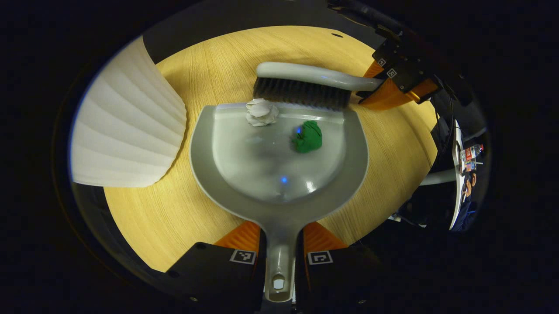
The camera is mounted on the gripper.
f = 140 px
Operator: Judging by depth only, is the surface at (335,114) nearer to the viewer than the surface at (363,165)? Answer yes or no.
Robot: no
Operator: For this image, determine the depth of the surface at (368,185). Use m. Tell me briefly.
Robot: 0.173 m.
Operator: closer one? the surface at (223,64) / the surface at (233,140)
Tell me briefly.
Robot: Going with the surface at (233,140).
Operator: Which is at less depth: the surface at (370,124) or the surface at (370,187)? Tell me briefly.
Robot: Looks like the surface at (370,187).
